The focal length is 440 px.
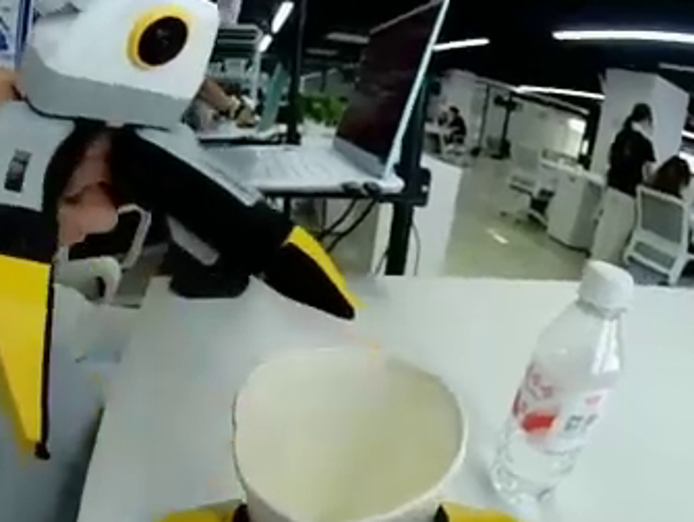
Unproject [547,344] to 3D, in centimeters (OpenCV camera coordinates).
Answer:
(12.3, 4.9, 24.3)

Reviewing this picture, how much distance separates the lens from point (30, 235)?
10.9 cm

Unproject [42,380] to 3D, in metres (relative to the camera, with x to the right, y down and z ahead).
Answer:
(-0.083, 0.030, 0.094)

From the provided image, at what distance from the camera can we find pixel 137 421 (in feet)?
0.972

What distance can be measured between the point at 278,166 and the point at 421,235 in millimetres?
1624

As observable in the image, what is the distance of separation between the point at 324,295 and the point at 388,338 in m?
0.281

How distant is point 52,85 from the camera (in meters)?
0.123

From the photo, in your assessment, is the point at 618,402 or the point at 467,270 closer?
the point at 618,402

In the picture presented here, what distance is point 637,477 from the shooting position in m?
0.282

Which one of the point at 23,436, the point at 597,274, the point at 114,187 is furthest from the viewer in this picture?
the point at 597,274

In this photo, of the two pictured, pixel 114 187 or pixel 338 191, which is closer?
pixel 114 187

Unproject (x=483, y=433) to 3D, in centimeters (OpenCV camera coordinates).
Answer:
(11.7, 14.3, 33.4)

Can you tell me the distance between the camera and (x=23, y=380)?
9.0 centimetres

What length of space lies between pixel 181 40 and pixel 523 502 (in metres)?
0.345

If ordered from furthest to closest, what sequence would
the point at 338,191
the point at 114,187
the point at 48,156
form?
the point at 338,191 > the point at 114,187 > the point at 48,156

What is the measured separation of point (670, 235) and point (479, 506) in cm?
281.3

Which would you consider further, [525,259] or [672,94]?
[672,94]

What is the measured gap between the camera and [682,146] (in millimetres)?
4513

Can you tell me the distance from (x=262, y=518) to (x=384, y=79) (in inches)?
23.65

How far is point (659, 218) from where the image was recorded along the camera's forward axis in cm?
227.8

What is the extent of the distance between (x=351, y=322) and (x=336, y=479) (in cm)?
41.3

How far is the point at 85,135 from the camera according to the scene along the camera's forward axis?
0.496 feet

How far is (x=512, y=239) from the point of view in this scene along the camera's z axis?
12.676 ft
